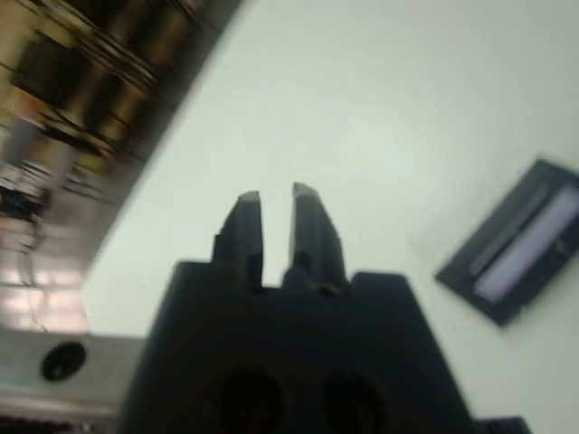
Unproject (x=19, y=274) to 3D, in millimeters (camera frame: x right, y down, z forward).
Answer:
(-2750, 607, 2836)

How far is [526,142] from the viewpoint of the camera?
202mm

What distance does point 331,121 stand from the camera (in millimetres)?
313

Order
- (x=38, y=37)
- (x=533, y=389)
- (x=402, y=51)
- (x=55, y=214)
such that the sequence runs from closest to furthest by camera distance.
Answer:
1. (x=533, y=389)
2. (x=402, y=51)
3. (x=38, y=37)
4. (x=55, y=214)

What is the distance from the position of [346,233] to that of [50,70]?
2326mm

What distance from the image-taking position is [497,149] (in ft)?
0.698

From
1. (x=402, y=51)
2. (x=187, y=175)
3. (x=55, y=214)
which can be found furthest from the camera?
(x=55, y=214)

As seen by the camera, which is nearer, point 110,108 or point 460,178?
point 460,178

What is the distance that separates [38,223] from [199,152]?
336.2 cm

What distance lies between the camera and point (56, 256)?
8.420 feet

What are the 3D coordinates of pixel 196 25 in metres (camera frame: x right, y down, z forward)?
(-0.643, -1.613, 2.222)

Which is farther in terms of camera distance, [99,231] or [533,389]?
[99,231]

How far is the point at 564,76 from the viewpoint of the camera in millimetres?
196

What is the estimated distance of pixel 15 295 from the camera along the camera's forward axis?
2.867 metres

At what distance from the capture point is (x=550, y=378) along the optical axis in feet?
0.543

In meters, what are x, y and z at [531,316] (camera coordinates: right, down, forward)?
(0.177, 0.068, 0.179)

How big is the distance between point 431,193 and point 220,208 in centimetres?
26.4

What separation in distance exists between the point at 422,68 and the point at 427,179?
0.119m

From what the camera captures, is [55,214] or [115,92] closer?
[115,92]

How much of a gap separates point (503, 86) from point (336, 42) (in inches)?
7.88

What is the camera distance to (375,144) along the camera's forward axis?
274 mm

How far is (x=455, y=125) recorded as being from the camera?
0.235m

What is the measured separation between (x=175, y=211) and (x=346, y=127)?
30.2cm
